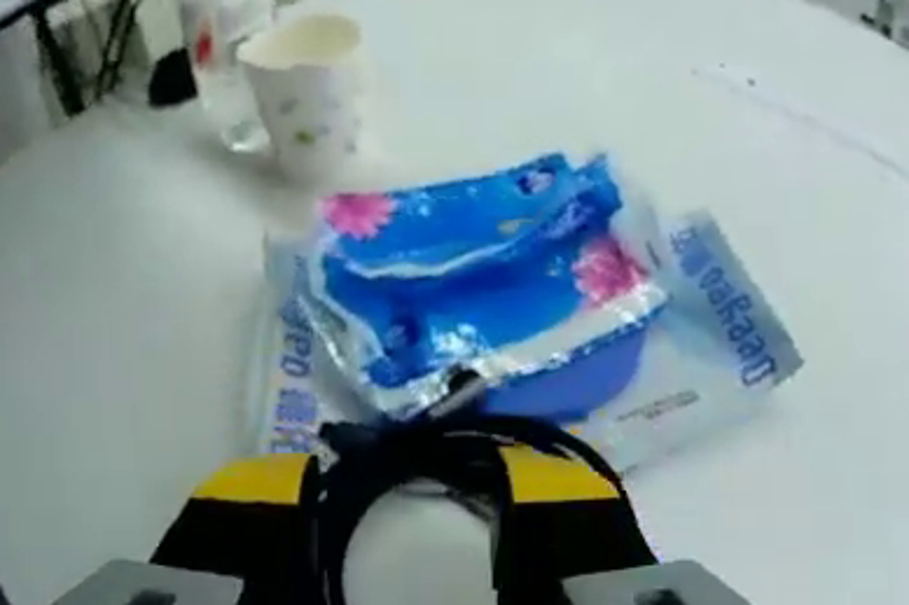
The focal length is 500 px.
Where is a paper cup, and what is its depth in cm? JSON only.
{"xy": [300, 66], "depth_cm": 22.1}
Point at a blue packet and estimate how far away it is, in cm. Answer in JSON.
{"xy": [403, 237], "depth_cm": 21.4}
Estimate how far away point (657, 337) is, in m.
0.171
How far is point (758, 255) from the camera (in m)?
0.207
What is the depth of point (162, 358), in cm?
20.4
